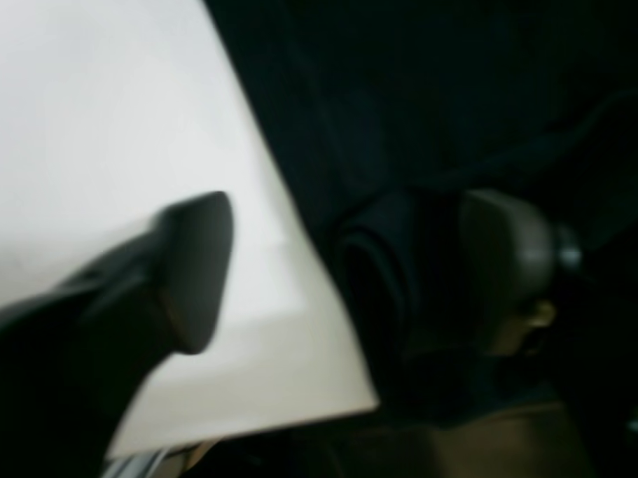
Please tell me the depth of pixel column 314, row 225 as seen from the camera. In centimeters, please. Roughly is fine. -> 12cm.
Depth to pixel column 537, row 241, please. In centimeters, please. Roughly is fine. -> 7cm.
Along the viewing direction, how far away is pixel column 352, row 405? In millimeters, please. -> 148mm.
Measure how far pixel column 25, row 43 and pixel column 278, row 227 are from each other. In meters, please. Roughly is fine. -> 0.10m.
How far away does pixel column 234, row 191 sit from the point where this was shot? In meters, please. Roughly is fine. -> 0.13m.
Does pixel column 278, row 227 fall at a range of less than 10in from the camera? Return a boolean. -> True
